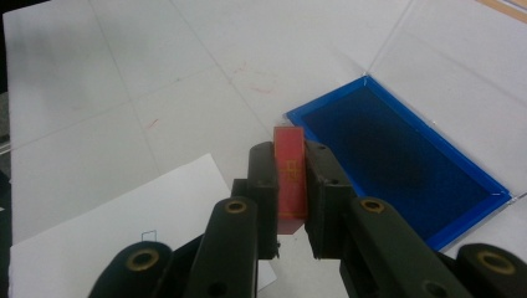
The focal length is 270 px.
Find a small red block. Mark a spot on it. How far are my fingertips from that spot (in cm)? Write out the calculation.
Where the fingertips would meet: pixel (284, 164), depth ≈ 11.2 cm
Small red block: pixel (290, 152), depth ≈ 9.5 cm
Ahead = object depth - fingertip depth = 9.5 - 11.2 = -1.7 cm
Right of the fingertips ≈ 0.1 cm
Down from the fingertips ≈ -0.5 cm
Total distance = √(ahead² + right² + down²) = √((-1.7)² + 0.1² + (-0.5)²) = 1.8 cm
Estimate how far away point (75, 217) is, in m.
0.193
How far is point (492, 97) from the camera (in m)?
0.230
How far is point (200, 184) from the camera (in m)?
0.202
